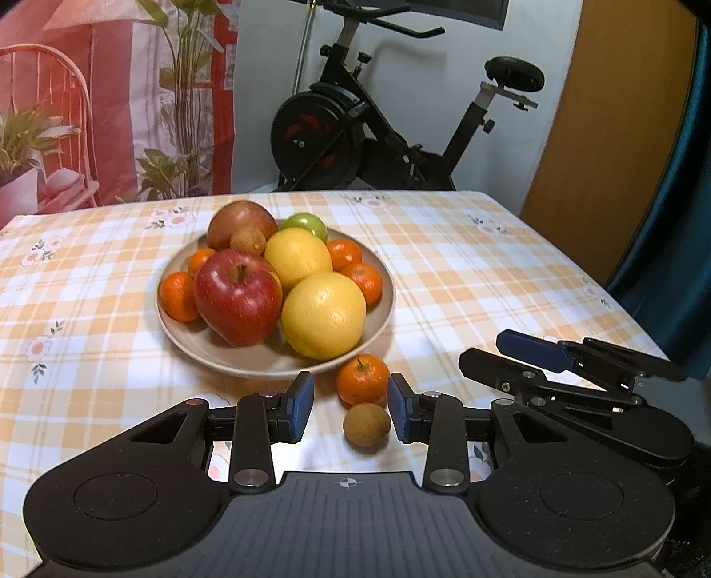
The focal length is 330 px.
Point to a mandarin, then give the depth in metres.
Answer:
(362, 379), 0.200 metres

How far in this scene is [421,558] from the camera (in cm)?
3.9

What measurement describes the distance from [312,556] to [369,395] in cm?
16.0

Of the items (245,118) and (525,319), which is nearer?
(525,319)

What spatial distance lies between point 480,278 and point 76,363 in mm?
400

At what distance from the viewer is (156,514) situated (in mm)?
43

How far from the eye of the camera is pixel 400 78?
1.206 meters

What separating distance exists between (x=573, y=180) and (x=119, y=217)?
90.8cm

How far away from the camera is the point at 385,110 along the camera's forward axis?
132.1 cm

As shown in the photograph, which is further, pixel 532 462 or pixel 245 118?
pixel 245 118

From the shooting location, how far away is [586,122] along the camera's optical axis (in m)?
0.537

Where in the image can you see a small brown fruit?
(367,423)

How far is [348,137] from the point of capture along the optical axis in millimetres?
1184

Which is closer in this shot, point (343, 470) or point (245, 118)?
point (343, 470)

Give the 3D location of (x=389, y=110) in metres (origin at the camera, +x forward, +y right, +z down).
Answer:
(1.312, 0.183, -0.857)

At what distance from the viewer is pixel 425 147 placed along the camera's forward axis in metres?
1.314

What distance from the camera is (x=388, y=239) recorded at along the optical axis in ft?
1.251

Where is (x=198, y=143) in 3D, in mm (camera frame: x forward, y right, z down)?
(781, -416, -438)

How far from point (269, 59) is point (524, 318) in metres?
1.506

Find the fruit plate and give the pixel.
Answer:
(177, 329)

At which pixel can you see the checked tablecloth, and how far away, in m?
[466,276], 0.348 m
